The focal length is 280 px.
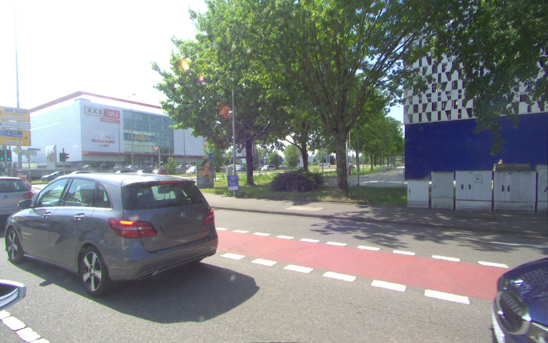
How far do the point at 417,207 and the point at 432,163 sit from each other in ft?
48.6

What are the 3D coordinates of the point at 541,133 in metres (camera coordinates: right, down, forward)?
(19.37, -2.99, 20.29)

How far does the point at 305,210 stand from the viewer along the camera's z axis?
11.7m

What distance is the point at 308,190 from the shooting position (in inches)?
718

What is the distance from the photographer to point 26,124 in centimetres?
2213

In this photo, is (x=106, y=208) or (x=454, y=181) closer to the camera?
(x=106, y=208)

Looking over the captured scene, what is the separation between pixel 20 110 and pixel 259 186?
767 inches

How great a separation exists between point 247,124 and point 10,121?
18106mm

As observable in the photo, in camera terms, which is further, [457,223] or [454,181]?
[454,181]

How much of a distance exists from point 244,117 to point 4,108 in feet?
59.9

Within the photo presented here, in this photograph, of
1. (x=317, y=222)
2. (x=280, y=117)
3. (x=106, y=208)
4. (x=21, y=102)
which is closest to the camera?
(x=106, y=208)

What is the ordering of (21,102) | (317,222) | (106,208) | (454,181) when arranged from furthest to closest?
1. (21,102)
2. (454,181)
3. (317,222)
4. (106,208)

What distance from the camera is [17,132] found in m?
21.7

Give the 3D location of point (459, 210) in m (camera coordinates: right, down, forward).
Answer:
(7.12, 1.24, 10.75)

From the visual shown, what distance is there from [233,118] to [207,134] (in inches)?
308

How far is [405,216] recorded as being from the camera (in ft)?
32.5

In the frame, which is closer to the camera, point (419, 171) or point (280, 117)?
point (280, 117)

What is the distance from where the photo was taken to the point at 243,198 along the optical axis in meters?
16.1

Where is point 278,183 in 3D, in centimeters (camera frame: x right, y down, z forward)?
(30, 44, 1835)

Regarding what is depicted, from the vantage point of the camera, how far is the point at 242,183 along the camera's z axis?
28633 millimetres

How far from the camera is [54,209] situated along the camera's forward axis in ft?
14.0

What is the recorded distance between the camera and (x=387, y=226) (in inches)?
348

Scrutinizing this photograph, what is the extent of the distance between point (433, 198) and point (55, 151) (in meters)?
60.3
